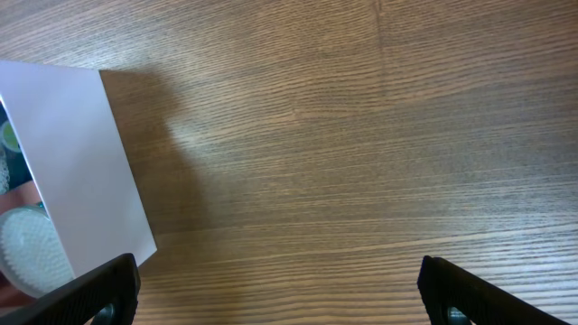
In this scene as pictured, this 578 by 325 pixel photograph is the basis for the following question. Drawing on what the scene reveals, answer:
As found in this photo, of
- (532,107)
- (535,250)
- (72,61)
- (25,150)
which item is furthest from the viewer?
(72,61)

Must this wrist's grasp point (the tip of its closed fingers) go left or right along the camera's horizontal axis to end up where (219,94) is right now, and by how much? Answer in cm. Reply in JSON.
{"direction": "left", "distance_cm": 5.9}

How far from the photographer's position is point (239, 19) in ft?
0.79

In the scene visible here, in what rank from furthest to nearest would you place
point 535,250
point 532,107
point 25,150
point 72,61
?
point 72,61 → point 535,250 → point 532,107 → point 25,150

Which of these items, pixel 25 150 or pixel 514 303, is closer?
pixel 514 303

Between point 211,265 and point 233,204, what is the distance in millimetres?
74

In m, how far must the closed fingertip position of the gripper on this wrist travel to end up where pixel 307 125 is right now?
0.17

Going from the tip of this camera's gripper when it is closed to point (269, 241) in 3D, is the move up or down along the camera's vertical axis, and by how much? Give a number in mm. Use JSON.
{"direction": "down", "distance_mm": 42}

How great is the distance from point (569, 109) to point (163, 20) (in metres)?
0.33

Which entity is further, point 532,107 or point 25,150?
point 532,107

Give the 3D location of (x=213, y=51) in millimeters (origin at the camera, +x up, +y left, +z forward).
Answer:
(95, 62, 251)

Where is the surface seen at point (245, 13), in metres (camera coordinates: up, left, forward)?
(0.122, 0.034, 0.239)

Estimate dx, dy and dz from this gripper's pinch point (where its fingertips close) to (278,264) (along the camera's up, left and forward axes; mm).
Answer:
(-66, 7, 191)

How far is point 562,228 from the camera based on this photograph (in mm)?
234

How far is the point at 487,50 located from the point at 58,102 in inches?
12.98

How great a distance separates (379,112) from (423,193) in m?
0.08

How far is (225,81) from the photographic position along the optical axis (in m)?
0.26

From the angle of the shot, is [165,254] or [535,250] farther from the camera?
[165,254]

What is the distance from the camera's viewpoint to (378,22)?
224 mm

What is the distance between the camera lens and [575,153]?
0.22 meters

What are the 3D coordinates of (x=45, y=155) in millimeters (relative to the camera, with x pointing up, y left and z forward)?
(4, 173, 208)

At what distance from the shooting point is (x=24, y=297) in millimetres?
252

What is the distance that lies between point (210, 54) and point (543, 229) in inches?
12.29

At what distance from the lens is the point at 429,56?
0.22 metres

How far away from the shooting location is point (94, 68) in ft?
0.90

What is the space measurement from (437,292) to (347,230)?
0.18m

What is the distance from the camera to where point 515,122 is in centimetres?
22.3
